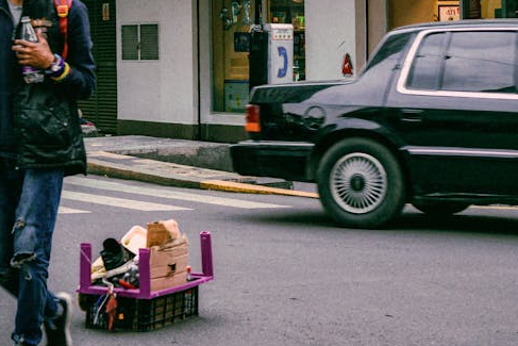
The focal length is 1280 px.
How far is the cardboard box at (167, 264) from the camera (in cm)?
643.8
